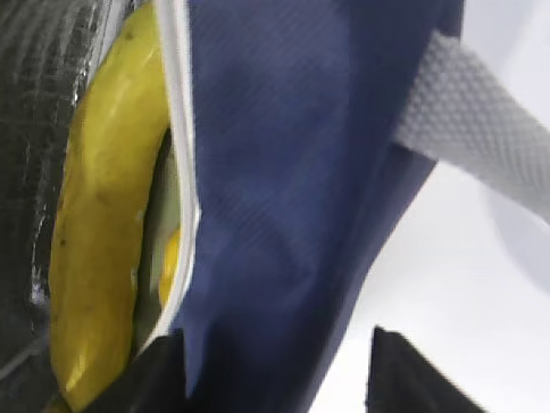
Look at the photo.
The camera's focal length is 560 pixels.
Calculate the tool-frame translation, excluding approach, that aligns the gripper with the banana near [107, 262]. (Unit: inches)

left: 2.8 in / down: 1.3 in

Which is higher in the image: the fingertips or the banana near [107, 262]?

the banana near [107, 262]

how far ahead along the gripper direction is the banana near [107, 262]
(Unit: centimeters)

12.5 cm

